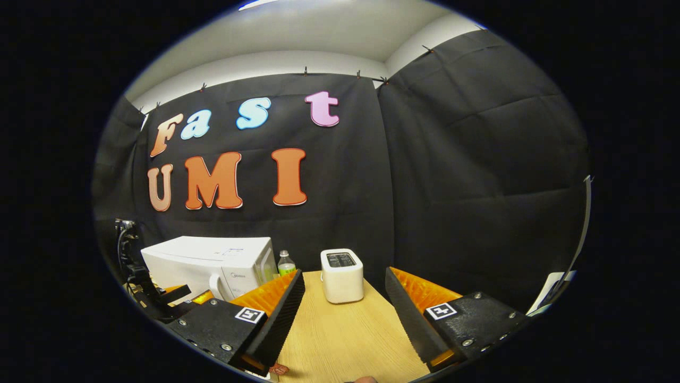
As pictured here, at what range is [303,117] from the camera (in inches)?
32.95

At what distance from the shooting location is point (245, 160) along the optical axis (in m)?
0.741

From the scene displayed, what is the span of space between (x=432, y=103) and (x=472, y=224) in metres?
0.682

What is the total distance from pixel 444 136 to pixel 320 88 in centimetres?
80.8

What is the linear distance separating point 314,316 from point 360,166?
0.805 m

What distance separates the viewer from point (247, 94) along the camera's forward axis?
0.742 m

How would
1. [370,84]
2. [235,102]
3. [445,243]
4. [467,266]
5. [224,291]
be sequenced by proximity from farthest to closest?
[370,84] → [235,102] → [445,243] → [467,266] → [224,291]

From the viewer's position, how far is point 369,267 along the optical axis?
2.820 ft

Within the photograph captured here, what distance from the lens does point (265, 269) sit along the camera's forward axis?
0.382m

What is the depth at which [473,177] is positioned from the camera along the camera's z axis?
1.707 ft

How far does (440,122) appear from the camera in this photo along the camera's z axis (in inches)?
25.26

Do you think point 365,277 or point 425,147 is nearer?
point 425,147

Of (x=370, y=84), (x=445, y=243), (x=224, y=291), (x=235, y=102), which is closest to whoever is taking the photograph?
(x=224, y=291)

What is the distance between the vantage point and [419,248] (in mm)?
747

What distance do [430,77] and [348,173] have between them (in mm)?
802

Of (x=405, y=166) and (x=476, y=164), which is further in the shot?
(x=405, y=166)

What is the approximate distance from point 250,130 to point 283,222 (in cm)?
57.8

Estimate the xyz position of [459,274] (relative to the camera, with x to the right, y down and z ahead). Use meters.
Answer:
(0.501, 0.382, 0.519)

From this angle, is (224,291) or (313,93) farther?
(313,93)

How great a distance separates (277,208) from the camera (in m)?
0.774

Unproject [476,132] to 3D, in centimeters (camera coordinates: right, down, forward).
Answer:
(54.6, -28.7, 47.7)

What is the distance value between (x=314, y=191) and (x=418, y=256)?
0.648 metres

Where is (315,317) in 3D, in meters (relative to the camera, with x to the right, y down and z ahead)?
(-0.077, 0.414, 0.381)
